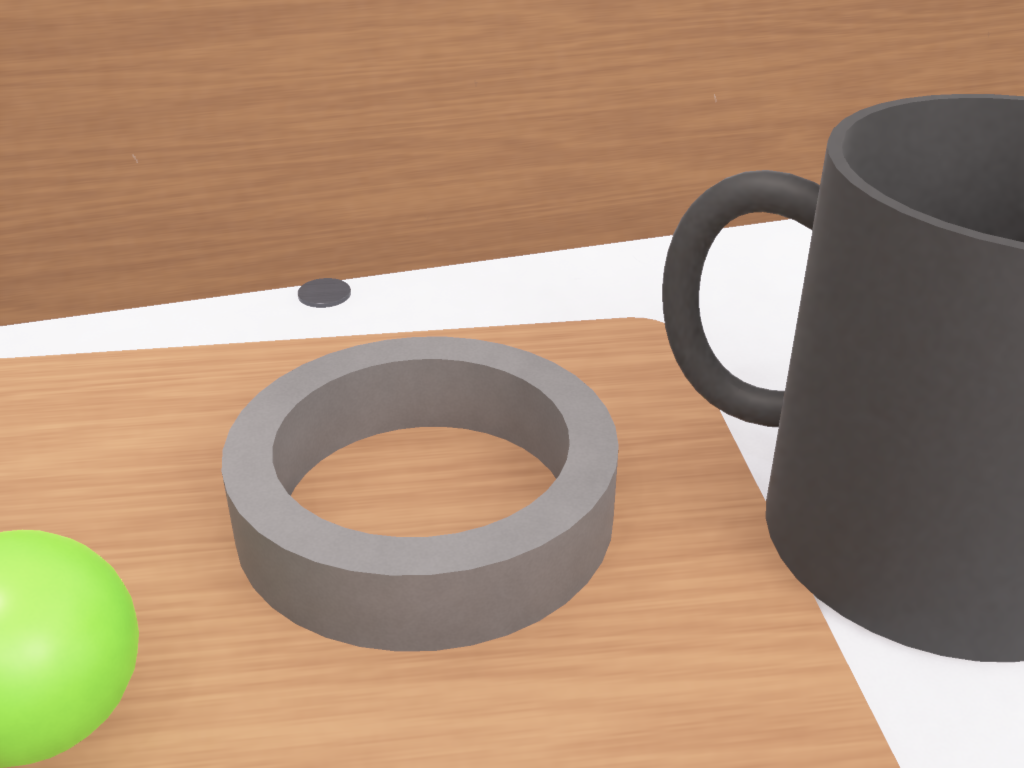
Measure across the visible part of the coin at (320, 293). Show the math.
True span ~ 1.9 cm
Edge pixels: (297, 293), (350, 293)
Span in the image = 350 - 297 = 53 px
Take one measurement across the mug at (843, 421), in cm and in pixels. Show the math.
True span ~ 11.6 cm
Edge pixels: (843, 120), (843, 615)
Span in the image = 615 - 120 = 495 px
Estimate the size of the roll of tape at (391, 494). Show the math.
True span ~ 9.4 cm
Edge pixels: (226, 494), (614, 494)
Span in the image = 614 - 226 = 388 px
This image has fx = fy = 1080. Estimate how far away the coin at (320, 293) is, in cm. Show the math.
Depth = focal length * true span / span in the image = 1080 * 1.9 / 53 = 38.7 cm
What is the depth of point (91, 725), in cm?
21.4
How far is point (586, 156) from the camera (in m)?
0.750
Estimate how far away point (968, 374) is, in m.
0.211
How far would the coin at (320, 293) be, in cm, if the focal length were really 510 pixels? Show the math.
Depth = focal length * true span / span in the image = 510 * 1.9 / 53 = 18.3 cm
